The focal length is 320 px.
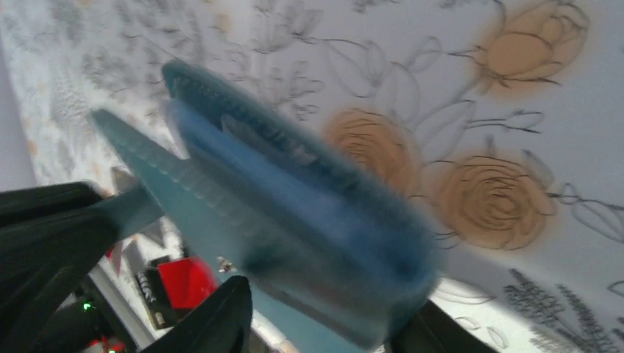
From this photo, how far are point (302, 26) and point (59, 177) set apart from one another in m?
0.471

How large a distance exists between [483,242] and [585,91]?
0.144 feet

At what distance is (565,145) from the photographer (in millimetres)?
72

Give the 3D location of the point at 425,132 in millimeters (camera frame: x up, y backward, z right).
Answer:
(14, -92, 33)

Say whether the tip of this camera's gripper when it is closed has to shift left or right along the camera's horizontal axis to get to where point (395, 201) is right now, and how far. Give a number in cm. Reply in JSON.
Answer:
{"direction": "right", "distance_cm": 2.5}

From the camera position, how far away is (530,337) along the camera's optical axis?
3.43 inches

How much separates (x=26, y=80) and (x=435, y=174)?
0.539 meters

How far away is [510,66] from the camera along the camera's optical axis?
0.246ft

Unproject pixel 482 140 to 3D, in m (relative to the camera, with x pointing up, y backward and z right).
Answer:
(0.010, -0.083, 0.045)

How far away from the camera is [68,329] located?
14.96 inches

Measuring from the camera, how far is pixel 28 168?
1.809 feet

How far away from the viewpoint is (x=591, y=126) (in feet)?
0.224

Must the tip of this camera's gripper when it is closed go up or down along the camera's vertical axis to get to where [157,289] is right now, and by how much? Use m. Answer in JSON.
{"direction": "down", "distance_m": 0.063}

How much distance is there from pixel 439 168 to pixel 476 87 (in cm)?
2.4

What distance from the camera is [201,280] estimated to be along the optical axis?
0.685 feet

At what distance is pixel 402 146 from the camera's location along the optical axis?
0.321ft

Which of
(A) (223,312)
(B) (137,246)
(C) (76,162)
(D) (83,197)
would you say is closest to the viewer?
(A) (223,312)

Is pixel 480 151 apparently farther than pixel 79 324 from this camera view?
No

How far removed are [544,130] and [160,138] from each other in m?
0.202

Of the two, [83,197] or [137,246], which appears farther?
[137,246]

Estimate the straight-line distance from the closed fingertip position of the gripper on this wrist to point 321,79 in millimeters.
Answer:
71

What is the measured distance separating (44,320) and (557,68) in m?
0.159

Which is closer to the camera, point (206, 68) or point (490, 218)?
point (490, 218)

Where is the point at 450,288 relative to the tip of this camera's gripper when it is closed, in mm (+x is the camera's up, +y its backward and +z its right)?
(0, -4, 41)

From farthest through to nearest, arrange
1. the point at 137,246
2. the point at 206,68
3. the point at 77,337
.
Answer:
the point at 77,337
the point at 137,246
the point at 206,68

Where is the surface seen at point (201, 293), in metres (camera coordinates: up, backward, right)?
(-0.078, -0.213, -0.075)

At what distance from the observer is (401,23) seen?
89 mm
